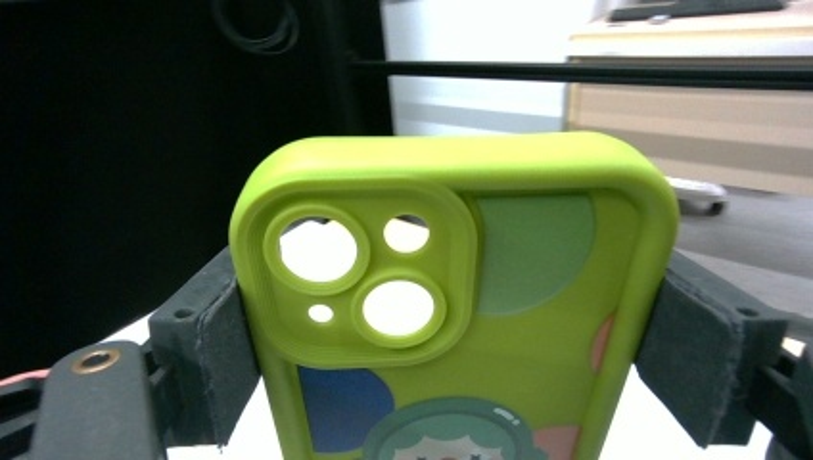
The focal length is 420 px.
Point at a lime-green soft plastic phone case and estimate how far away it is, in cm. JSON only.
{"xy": [443, 345], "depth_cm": 7.9}
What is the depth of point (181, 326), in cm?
6.5
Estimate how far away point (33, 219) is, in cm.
100.5
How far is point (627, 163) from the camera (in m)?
0.066
